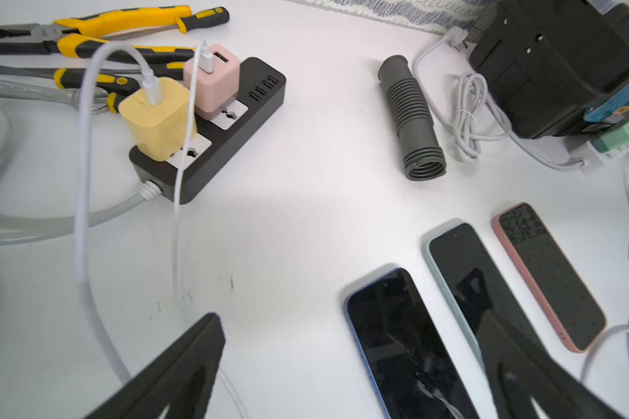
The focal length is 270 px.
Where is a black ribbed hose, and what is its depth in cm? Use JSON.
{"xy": [423, 154], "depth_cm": 30.1}
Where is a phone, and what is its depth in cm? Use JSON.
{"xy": [572, 309], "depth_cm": 29.9}
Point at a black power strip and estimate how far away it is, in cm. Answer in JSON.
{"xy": [263, 83], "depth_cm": 28.9}
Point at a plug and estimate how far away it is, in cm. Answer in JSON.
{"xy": [217, 83], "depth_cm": 21.6}
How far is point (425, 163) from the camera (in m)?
0.299
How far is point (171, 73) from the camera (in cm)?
28.1
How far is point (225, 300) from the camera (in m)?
0.211
